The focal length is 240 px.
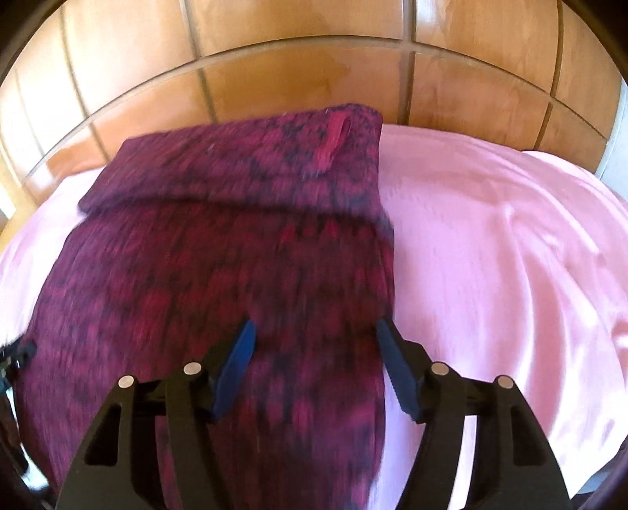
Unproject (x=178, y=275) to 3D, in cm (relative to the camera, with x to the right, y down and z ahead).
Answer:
(-8.9, 0.9, 14.3)

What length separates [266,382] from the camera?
103 mm

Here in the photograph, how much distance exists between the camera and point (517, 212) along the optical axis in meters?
0.18

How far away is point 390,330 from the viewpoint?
99mm

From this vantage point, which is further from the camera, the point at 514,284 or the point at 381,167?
the point at 381,167

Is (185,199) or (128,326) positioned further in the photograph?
(185,199)

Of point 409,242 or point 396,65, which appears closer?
point 409,242

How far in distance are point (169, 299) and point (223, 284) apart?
39 mm

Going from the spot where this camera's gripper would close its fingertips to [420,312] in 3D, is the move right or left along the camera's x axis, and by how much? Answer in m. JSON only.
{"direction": "right", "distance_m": 0.064}

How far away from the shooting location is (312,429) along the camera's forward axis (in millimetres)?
89

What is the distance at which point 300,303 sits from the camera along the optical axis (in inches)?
5.02

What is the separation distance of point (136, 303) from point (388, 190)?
0.23m

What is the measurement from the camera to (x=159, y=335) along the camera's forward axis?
118 millimetres

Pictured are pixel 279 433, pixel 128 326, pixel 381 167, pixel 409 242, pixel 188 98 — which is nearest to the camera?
pixel 279 433

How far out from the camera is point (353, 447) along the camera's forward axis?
0.272 ft

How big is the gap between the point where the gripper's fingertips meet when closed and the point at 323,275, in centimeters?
3.1

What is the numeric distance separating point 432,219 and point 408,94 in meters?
0.34

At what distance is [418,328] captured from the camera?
128 millimetres

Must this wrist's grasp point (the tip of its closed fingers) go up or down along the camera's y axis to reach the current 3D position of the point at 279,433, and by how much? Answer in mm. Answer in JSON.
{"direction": "down", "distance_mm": 40}

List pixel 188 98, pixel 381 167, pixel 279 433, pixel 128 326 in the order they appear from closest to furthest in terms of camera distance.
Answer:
pixel 279 433
pixel 128 326
pixel 381 167
pixel 188 98

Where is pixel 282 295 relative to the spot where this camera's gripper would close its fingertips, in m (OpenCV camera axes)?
(-0.018, -0.019, 0.001)

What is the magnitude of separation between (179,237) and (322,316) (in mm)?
122

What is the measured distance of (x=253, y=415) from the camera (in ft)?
0.31

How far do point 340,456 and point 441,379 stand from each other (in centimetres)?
5.7

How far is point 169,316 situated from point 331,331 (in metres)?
0.10

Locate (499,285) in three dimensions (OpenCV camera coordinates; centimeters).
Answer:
(13.6, 1.6, 13.8)

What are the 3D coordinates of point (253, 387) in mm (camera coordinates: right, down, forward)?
(-29, 59, 102)
